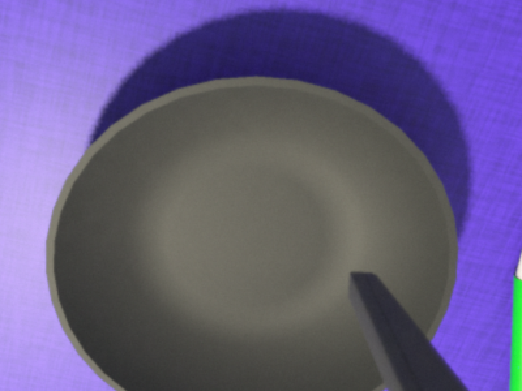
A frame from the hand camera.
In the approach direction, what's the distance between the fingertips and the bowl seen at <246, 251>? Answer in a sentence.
Only counting the approach direction, the bowl seen at <246, 251> is forward of the fingertip plane by 12.5 cm.
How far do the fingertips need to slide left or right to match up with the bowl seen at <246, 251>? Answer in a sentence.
Centering the tool tip on the bowl seen at <246, 251> calls for a sideways translation of 3.6 cm right.
